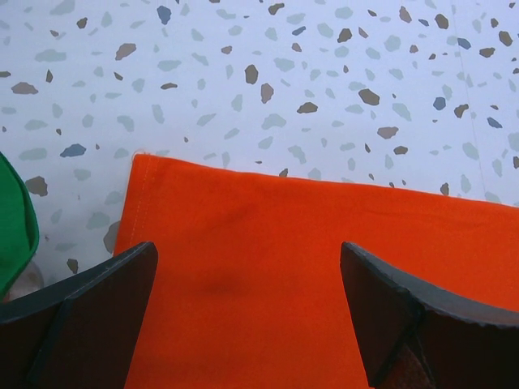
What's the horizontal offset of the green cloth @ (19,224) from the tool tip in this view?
left: 0.109 m
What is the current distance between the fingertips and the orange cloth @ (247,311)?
0.108 m
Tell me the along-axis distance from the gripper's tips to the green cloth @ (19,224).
0.010 m
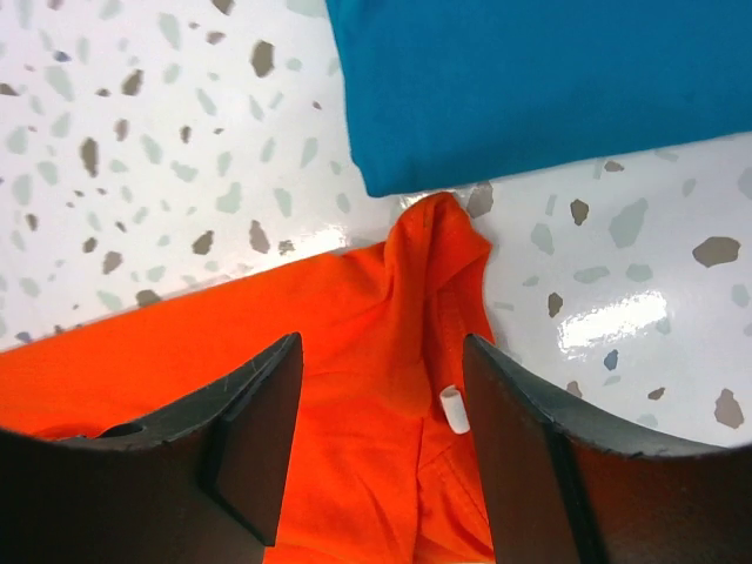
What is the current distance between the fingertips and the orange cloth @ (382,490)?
0.161 m
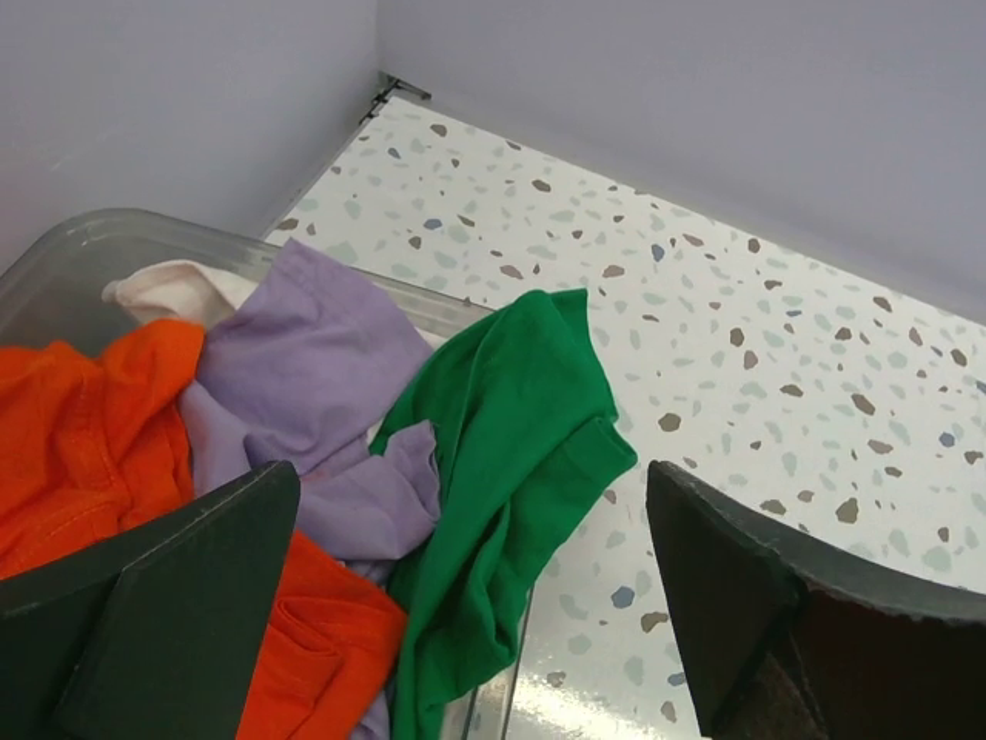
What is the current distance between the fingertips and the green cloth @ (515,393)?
0.154 m
